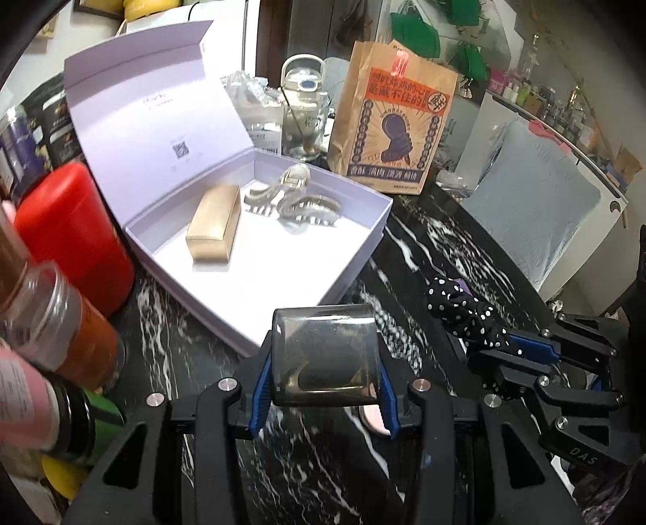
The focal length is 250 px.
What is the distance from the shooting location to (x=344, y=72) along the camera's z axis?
25.95 inches

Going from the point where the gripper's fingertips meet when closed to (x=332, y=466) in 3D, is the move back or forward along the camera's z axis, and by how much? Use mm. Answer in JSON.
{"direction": "forward", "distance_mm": 21}

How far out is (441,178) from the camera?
1487 mm

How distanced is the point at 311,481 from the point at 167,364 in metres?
0.160

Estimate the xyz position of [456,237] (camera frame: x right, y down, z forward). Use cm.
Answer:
(21.1, -5.6, 34.5)

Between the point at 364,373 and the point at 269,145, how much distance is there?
396 millimetres

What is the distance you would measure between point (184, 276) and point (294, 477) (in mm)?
223

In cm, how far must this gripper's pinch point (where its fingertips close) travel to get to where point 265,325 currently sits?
10.6

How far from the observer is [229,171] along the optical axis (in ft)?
1.011

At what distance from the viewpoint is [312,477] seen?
0.144 meters

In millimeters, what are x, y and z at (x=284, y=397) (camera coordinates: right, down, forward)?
(-15, 48, 87)

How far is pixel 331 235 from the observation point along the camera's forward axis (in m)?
0.305

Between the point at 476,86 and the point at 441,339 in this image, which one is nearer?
the point at 441,339

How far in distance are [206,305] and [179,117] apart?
0.830 ft

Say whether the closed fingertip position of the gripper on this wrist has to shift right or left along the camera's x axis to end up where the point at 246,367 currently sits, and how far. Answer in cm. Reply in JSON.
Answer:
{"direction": "left", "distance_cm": 2.9}

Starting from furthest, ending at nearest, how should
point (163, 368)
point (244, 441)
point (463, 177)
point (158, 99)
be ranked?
point (463, 177), point (158, 99), point (163, 368), point (244, 441)

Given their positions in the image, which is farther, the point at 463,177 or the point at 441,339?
the point at 463,177

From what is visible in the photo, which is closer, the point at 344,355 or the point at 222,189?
the point at 344,355

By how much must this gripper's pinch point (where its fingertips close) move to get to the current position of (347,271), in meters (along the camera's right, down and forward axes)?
(0.022, -0.037, 0.083)

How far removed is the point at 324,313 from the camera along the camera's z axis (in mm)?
100

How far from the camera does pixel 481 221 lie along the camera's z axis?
74.5cm

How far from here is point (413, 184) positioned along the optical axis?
1.258 ft

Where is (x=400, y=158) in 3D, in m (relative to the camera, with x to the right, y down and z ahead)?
(0.121, -0.177, 0.339)

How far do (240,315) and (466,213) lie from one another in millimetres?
419

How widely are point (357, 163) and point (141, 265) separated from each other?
0.325 meters

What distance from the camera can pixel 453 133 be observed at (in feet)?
5.666

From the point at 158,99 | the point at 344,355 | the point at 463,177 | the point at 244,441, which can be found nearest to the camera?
the point at 344,355
